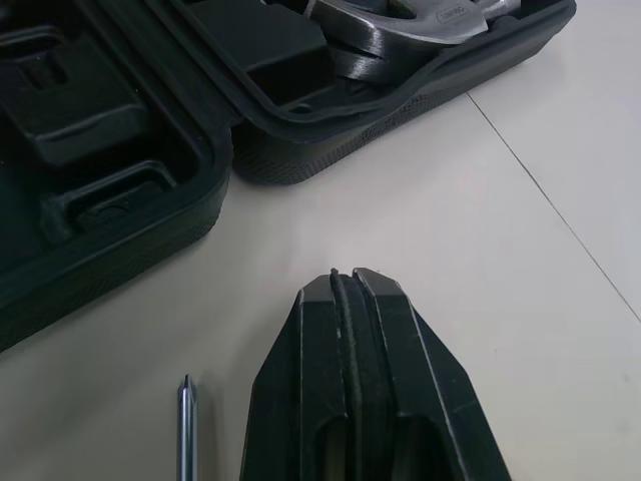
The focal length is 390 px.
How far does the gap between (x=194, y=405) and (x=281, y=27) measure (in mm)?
116

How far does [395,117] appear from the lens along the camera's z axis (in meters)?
0.140

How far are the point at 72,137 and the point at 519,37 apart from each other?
6.69 inches

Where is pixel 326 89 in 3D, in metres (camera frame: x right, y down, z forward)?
(0.002, -0.053, 0.136)

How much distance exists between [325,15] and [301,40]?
0.019 meters

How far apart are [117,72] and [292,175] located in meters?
0.056

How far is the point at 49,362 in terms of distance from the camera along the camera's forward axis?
91 millimetres

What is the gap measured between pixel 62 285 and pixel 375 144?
0.365ft

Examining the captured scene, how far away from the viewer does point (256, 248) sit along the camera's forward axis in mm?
117

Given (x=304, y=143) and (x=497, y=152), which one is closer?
(x=304, y=143)

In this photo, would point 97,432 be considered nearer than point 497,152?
Yes

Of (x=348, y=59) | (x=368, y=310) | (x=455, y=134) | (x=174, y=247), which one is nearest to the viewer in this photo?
(x=368, y=310)

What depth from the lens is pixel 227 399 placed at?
0.319ft

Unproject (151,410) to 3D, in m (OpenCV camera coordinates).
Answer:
(-0.040, 0.040, 0.092)

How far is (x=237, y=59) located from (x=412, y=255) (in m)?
0.082

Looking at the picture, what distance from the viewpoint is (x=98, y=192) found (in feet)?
0.337

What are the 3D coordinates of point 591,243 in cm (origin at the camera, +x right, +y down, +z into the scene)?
(11.0, 0.0, 15.7)

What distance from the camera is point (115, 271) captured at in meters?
0.091

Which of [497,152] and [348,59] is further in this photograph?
[497,152]

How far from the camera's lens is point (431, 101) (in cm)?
15.0

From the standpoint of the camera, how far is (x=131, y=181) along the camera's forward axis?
0.352 ft

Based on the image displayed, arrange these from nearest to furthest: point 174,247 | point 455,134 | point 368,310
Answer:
point 368,310, point 174,247, point 455,134

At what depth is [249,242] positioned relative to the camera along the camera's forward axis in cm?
11.8
